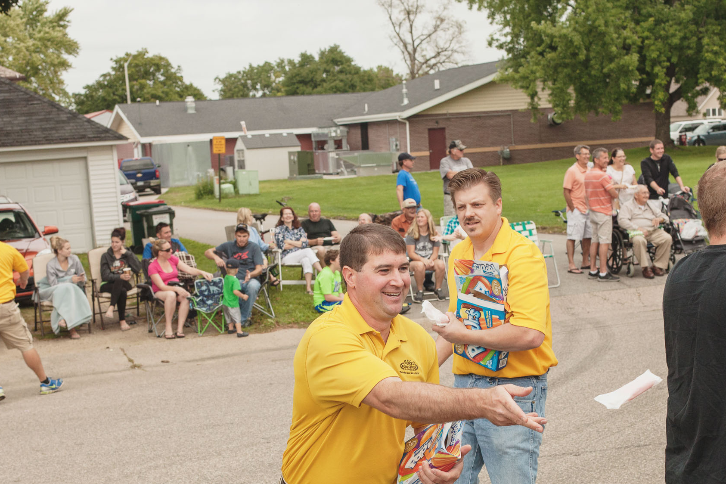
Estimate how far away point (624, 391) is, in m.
3.074
